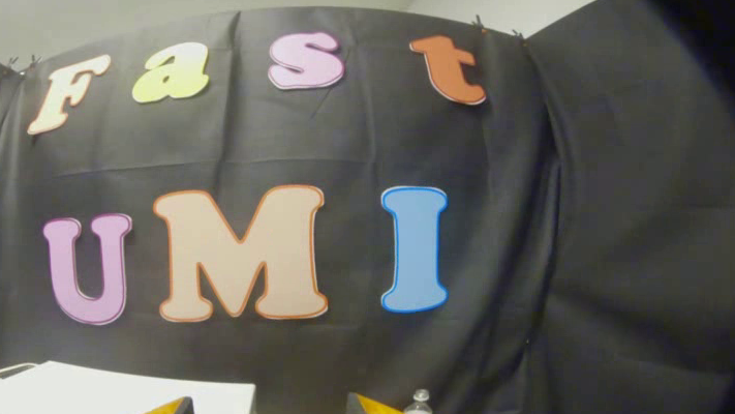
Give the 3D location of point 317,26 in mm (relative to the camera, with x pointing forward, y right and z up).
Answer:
(830, -93, 600)

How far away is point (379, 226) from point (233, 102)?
0.476m

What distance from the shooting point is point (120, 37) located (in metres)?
0.717

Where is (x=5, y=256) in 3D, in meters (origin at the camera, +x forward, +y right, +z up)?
(0.496, -0.988, -0.101)

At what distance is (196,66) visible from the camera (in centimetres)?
73.2

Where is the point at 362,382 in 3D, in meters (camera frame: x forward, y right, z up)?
(0.646, 0.011, -0.434)

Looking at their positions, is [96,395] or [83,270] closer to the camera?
[96,395]

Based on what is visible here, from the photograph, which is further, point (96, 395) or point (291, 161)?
point (291, 161)

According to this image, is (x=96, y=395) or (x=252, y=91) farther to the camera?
(x=252, y=91)

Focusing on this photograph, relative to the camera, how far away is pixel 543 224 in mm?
767

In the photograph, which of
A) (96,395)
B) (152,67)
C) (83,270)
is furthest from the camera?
(152,67)

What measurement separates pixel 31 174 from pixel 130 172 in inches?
14.43

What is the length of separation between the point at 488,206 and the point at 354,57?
53.5 cm

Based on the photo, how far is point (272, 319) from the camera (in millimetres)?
635

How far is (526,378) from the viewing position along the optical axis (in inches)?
27.53

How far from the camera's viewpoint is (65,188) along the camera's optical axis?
58.7cm

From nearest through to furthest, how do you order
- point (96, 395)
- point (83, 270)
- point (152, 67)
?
point (96, 395) < point (83, 270) < point (152, 67)

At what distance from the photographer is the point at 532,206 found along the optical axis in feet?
2.528

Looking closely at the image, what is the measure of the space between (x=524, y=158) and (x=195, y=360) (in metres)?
0.963

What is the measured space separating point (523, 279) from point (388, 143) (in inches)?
19.33

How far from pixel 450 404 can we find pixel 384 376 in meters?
0.217

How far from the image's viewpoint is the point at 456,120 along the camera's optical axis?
0.806 meters

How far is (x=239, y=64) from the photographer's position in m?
0.755
